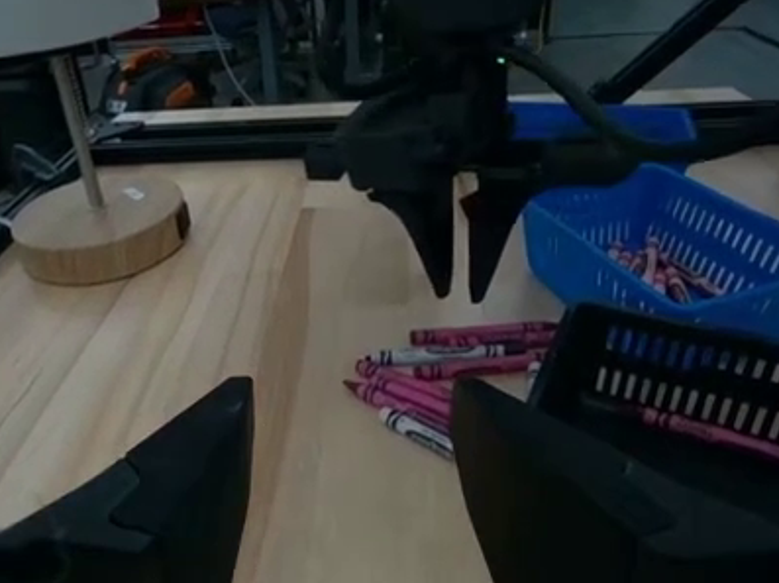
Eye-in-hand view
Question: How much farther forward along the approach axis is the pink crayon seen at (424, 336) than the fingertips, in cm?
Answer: ~25.9 centimeters

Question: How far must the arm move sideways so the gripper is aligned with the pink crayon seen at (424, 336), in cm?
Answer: right 6.4 centimeters

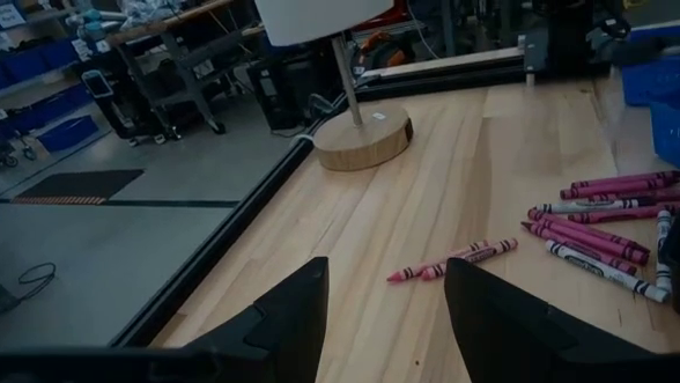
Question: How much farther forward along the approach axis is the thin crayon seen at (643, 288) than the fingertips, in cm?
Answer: ~11.9 centimeters

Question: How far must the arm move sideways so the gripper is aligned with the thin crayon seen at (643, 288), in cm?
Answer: right 18.1 centimeters

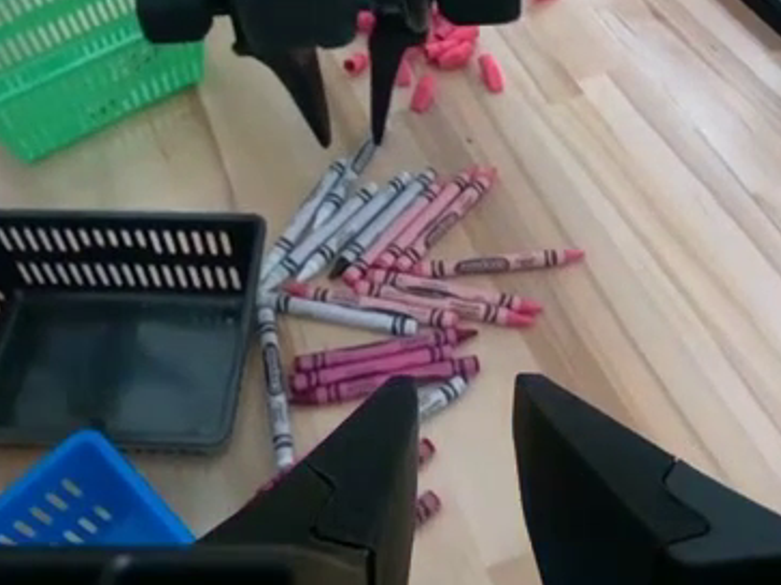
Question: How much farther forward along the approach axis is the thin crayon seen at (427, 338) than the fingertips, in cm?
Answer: ~21.9 centimeters

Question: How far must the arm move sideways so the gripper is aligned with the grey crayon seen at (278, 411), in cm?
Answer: left 7.1 centimeters

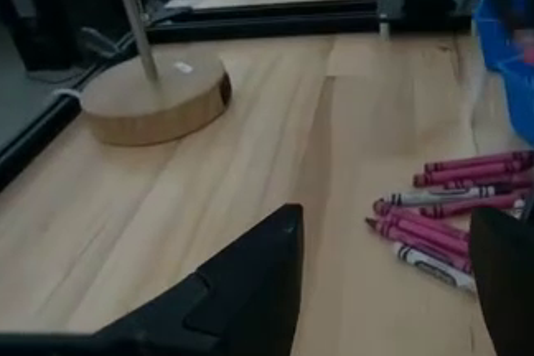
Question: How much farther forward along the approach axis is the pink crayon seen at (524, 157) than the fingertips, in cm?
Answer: ~27.4 centimeters

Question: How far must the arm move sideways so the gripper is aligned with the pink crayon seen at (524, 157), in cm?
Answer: right 12.5 centimeters

